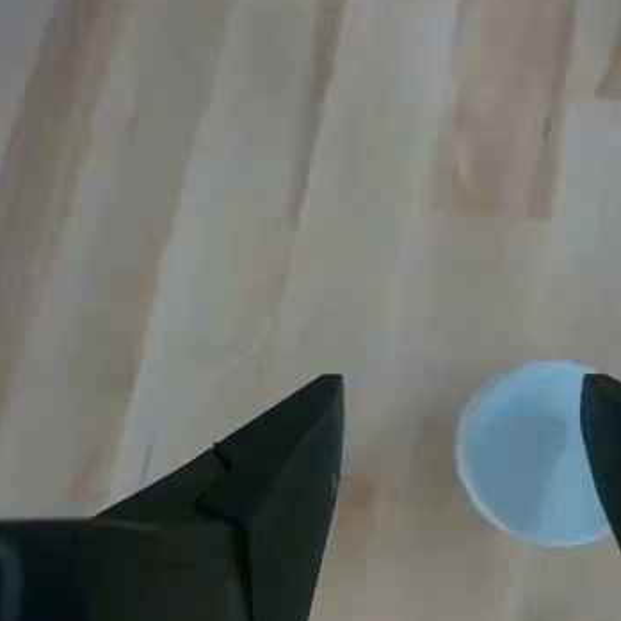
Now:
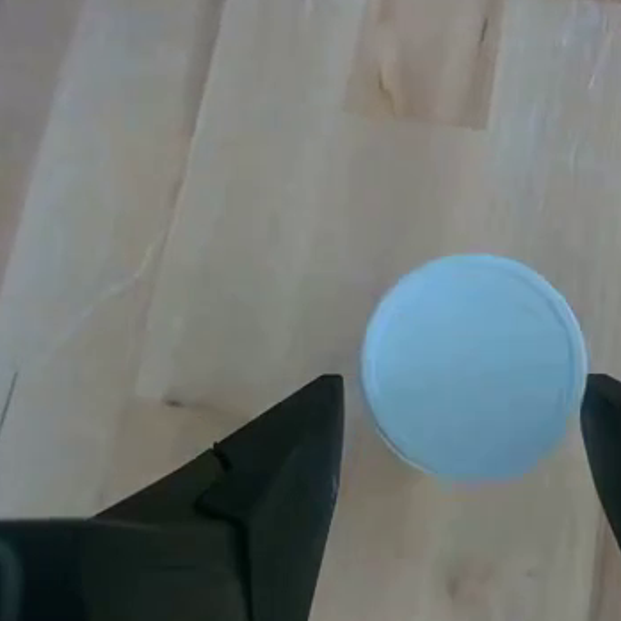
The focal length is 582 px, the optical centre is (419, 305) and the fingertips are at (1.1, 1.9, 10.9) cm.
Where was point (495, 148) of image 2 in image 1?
[561, 235]
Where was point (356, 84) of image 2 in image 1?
[438, 181]
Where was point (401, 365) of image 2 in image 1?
[491, 442]
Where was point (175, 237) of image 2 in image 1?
[285, 317]
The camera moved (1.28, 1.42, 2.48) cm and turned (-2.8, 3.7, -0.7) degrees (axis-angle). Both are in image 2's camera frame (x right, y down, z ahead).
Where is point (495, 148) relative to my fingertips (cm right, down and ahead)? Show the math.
In image 1: (561, 235)
Lens distortion: small
Without the rotation = (561, 235) rotated by (2.8, -3.7, 0.7) degrees = (524, 209)
Parallax in y = 209 - 148 = 61 px
Pixels from centre = 209 - 305 = -96 px
Depth = (focal length * move down - pixels from centre * move ahead) / parallax = (582 * 1.42 - (-96) * 2.48) / 61 = (826.44 - (-238.08)) / 61 = 1064.52 / 61 = 17.5 cm
Right of the camera = (x - centre x) * depth / focal length = (495 - 419) * 17.5 / 582 = 2.3 cm
Down from the camera = (y - centre y) * depth / focal length = (148 - 305) * 17.5 / 582 = -4.7 cm
Offset = (right, down, depth) - fingertips = (2.3, -4.7, 17.5) - (1.1, 1.9, 10.9) = (1.2, -6.6, 6.6) cm
Would the fingertips close on that exact spot? no
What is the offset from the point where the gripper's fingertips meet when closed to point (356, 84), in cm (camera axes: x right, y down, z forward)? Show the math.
In image 1: (438, 181)
Lens distortion: small
Without the rotation = (438, 181) rotated by (2.8, -3.7, 0.7) degrees = (402, 151)
Parallax in y = 151 - 84 = 67 px
Pixels from centre = 151 - 305 = -154 px
Depth = (focal length * move down - pixels from centre * move ahead) / parallax = (582 * 1.42 - (-154) * 2.48) / 67 = (826.44 - (-381.92)) / 67 = 1208.36 / 67 = 18.0 cm
Right of the camera = (x - centre x) * depth / focal length = (356 - 419) * 18.0 / 582 = -1.9 cm
Down from the camera = (y - centre y) * depth / focal length = (84 - 305) * 18.0 / 582 = -6.8 cm
Offset = (right, down, depth) - fingertips = (-1.9, -6.8, 18.0) - (1.1, 1.9, 10.9) = (-3.0, -8.7, 7.1) cm
Would the fingertips close on that exact spot? no
